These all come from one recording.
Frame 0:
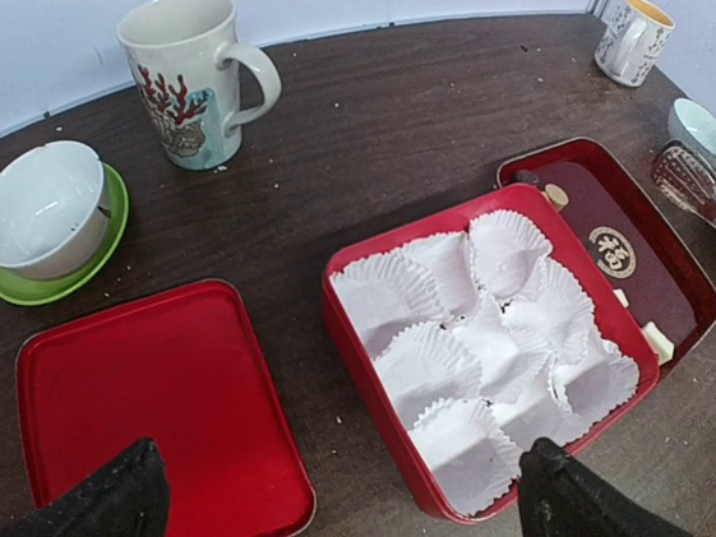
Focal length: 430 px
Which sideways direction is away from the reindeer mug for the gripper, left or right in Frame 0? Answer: right
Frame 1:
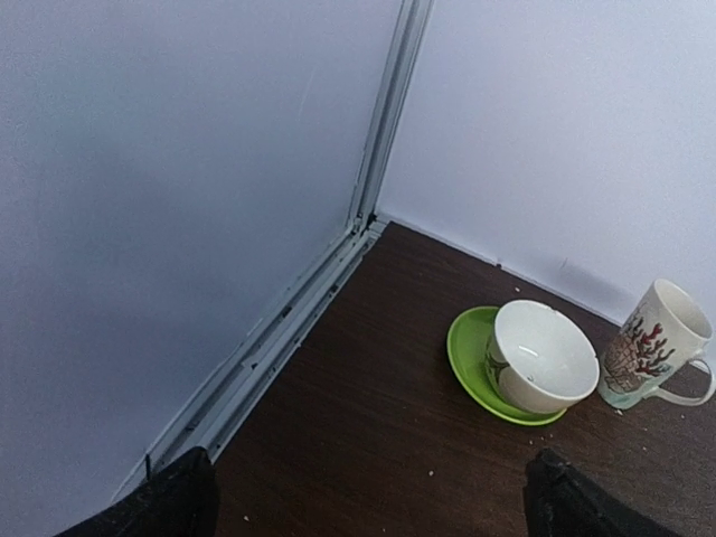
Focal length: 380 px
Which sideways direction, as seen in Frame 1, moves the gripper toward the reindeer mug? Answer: right
